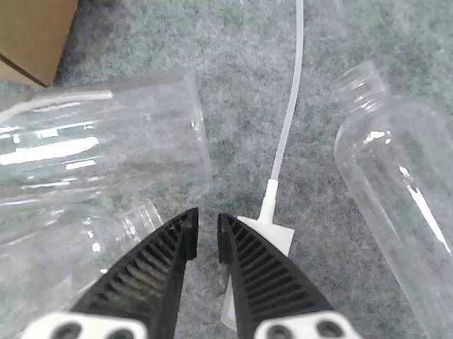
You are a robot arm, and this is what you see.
Which is nearer to the camera, would you say: the spot at (159,10) or the spot at (274,298)?
The spot at (274,298).
What's the camera's distance to the bottle at pixel (99,141) (cm)?
14.3 centimeters.
What depth would a depth sensor at the camera report for the spot at (110,118) (cm)?
14.5 centimeters.
Which has the lower depth value, the spot at (164,80) or the spot at (275,278)?
The spot at (275,278).
Can you tell how far the spot at (138,73) is from the camera (cm)?
14.7 centimeters.
Estimate, in the real 3D scene, the distance from the spot at (258,217) to the bottle at pixel (99,141). Measure in cm.
7.9 centimeters.
